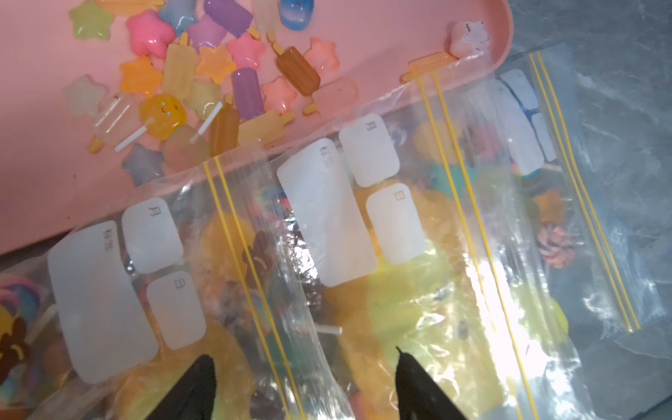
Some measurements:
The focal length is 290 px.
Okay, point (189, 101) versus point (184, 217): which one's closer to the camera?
Between point (184, 217) and point (189, 101), the nearer to the camera turns out to be point (184, 217).
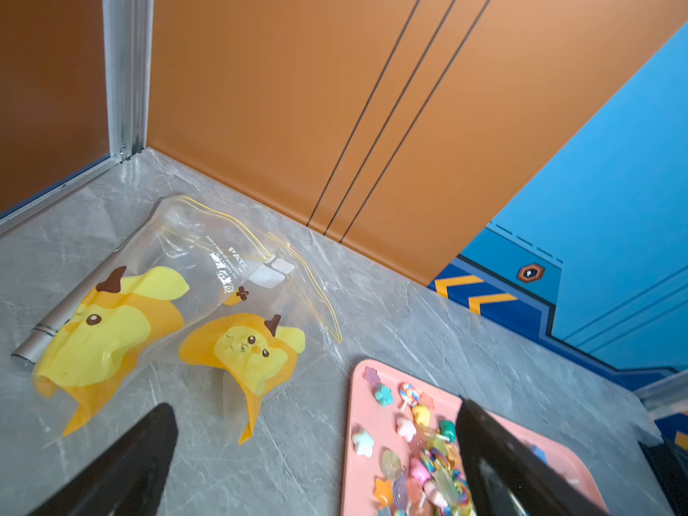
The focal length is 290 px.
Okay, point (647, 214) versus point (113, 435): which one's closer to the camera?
Between point (113, 435) and point (647, 214), the nearer to the camera turns out to be point (113, 435).
